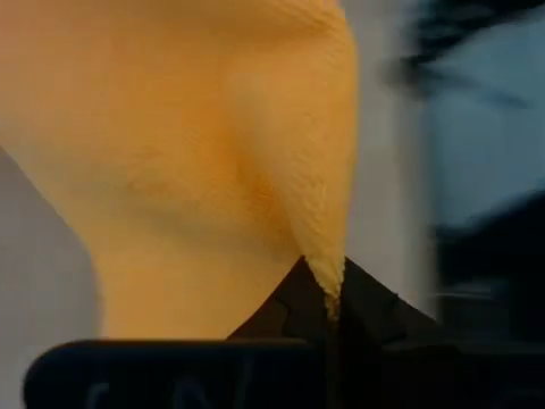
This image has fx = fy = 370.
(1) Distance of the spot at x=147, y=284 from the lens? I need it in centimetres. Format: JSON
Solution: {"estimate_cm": 20.2}
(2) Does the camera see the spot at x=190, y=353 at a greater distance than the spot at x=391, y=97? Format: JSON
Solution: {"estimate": false}
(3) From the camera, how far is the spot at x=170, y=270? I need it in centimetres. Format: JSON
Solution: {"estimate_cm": 19.9}
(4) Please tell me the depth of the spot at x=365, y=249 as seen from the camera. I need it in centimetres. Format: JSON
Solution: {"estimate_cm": 29.4}
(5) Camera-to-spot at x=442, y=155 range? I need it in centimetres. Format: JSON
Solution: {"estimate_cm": 36.2}
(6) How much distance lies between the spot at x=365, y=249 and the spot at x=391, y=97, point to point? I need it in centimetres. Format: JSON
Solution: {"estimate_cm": 15.6}
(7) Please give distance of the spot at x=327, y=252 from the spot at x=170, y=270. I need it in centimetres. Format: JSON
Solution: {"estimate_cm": 12.3}
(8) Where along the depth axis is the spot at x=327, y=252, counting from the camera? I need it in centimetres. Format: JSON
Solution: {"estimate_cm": 10.1}
